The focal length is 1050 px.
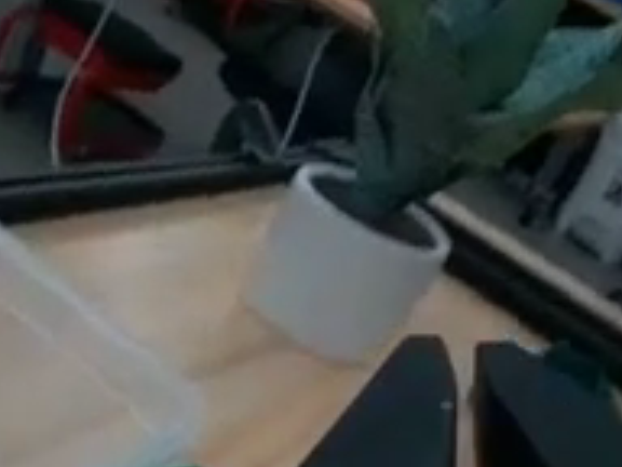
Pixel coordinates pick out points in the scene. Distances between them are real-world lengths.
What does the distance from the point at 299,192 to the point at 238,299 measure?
70 mm

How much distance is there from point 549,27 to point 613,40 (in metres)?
0.065

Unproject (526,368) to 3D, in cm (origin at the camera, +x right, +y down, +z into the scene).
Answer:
(2.0, 1.2, 9.6)

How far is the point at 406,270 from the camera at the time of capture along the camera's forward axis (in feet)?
1.846

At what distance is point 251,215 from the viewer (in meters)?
0.709

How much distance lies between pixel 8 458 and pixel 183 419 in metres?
0.090

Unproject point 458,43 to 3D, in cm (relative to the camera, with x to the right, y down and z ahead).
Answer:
(7.8, -9.9, 54.4)

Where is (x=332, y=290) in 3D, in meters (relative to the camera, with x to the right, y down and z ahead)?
(0.012, 0.030, 0.564)

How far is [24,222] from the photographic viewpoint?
1.820 feet

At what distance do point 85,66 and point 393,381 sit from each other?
3.101m

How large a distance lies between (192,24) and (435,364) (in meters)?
4.110

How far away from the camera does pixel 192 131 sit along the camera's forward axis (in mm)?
3491

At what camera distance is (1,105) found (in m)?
3.220

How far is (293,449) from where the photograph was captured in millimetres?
475

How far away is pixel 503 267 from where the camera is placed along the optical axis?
0.827 m

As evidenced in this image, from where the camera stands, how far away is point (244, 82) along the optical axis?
3.150 meters

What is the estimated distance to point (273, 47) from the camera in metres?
3.057
